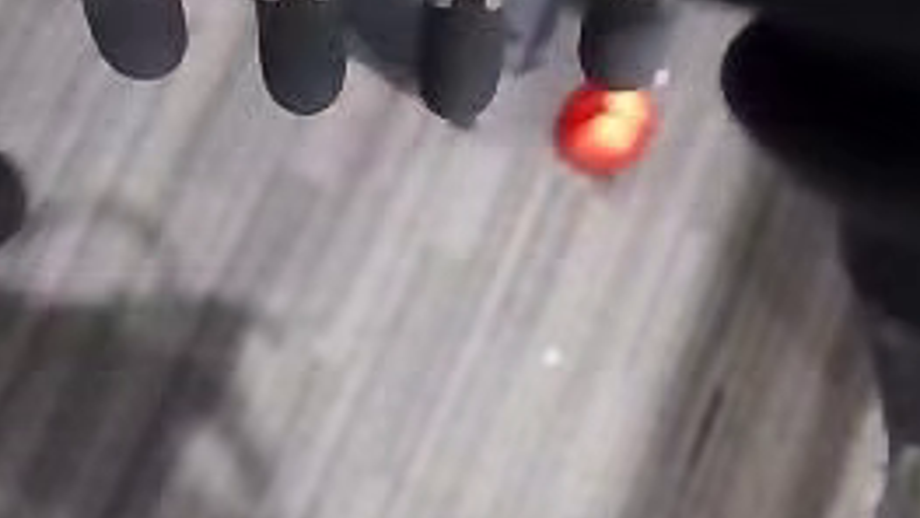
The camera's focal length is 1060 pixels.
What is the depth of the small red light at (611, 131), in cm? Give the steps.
True size ≈ 6.2 cm
Edge pixels: (557, 131), (652, 131)
Size in pixels = 652 − 557 = 95 px
Distance from the camera = focal length × true size ÷ size in pixels = 1060 × 6.2 ÷ 95 = 69.2 cm
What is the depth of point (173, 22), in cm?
15.5
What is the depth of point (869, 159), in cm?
7.1
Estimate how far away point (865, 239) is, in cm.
7.8
